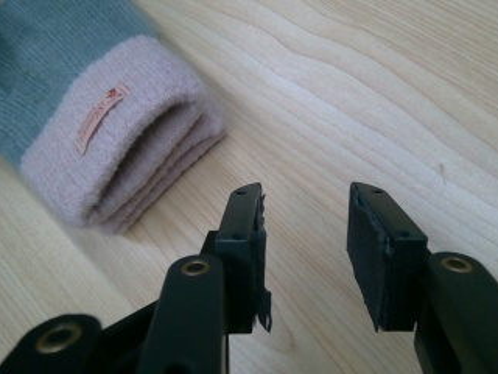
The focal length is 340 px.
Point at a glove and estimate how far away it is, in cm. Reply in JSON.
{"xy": [87, 105], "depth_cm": 14.0}
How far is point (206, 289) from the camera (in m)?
0.06
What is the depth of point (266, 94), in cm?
17.4
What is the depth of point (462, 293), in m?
0.06
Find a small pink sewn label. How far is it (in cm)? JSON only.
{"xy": [117, 94], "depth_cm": 13.6}
